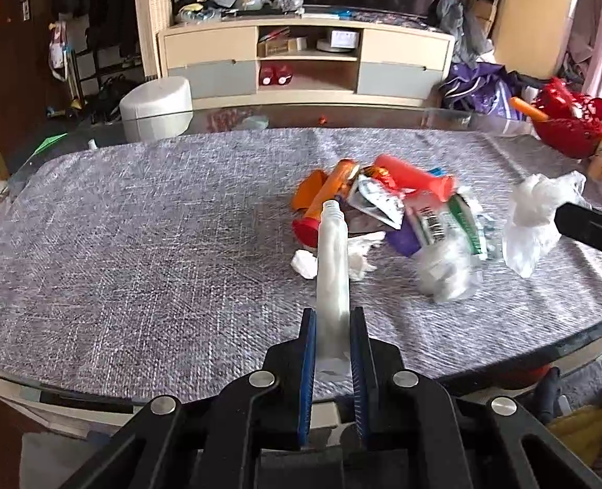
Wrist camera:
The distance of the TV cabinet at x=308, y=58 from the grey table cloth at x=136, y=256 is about 1468 millimeters.
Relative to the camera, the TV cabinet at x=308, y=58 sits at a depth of 1406 millimeters.
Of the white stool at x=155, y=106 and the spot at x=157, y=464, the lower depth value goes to the spot at x=157, y=464.
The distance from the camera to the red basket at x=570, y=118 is 434 millimeters.
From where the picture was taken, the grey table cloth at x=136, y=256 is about 291 millimeters away.
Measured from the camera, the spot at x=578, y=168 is 439 millimeters away.
